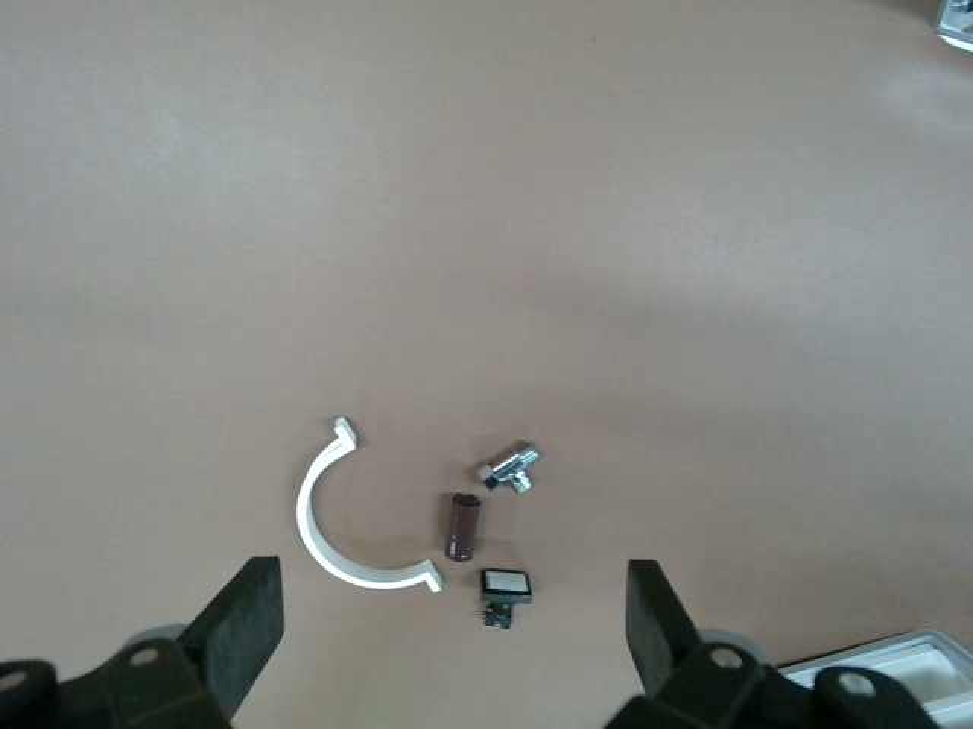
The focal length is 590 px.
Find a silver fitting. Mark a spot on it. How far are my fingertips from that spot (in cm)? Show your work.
Where the fingertips would meet: at (454, 593), depth ≈ 16.4 cm
Silver fitting: at (508, 467), depth ≈ 57.1 cm
Ahead = object depth − fingertip depth = 57.1 − 16.4 = 40.7 cm
Right of the fingertips ≈ 2.7 cm
Down from the fingertips ≈ 3.1 cm
Distance = √(ahead² + right² + down²) = √(40.7² + 2.7² + 3.1²) = 40.9 cm
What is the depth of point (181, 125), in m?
0.482
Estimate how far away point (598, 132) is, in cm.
51.7
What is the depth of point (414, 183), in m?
0.512
